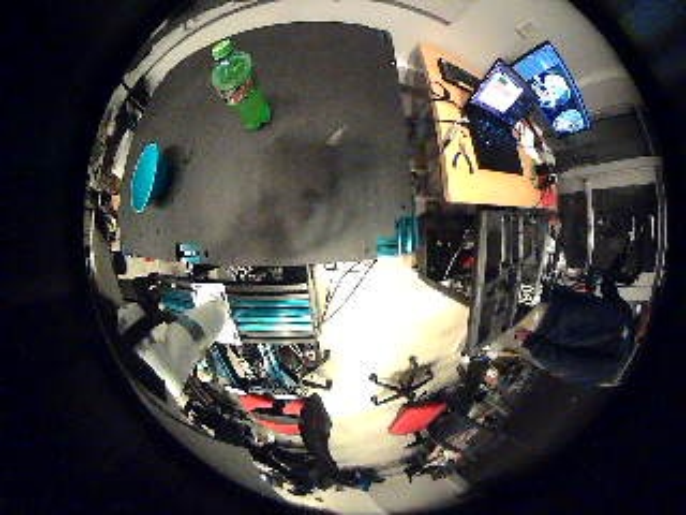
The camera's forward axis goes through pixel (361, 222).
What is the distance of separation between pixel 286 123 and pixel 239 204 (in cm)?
21.1

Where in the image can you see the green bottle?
[241,84]

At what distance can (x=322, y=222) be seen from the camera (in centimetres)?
32.4

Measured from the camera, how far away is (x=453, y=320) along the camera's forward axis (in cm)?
168.3

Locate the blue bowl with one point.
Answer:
(144,177)

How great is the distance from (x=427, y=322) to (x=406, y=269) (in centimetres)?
72.9

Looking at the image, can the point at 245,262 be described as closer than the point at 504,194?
Yes

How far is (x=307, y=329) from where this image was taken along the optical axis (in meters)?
0.381

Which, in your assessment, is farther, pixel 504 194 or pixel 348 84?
pixel 504 194

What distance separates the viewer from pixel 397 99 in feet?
1.316

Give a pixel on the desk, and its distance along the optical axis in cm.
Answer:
[322, 183], 32.9 cm

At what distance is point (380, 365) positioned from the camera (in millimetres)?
1388

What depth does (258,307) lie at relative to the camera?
348 millimetres

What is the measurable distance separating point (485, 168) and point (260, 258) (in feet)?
2.356

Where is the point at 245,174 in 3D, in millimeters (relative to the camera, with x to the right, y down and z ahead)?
(-278, -95, 281)

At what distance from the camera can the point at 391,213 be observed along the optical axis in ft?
1.212

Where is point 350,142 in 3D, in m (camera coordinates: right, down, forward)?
(-0.057, -0.177, 0.353)

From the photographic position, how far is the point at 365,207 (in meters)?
0.353

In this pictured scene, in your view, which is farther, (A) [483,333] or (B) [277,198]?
(A) [483,333]

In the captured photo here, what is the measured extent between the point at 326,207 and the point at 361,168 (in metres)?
0.116
